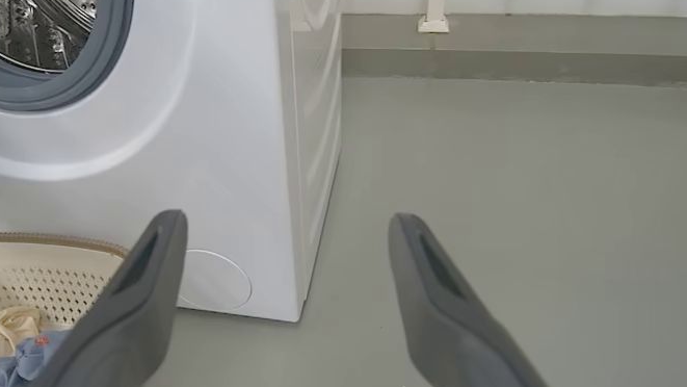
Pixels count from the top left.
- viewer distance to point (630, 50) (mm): 1152
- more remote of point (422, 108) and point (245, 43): point (422, 108)
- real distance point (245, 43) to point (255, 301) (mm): 321
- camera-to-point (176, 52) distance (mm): 434
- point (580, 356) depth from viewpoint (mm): 632
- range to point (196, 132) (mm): 469
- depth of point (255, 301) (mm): 610
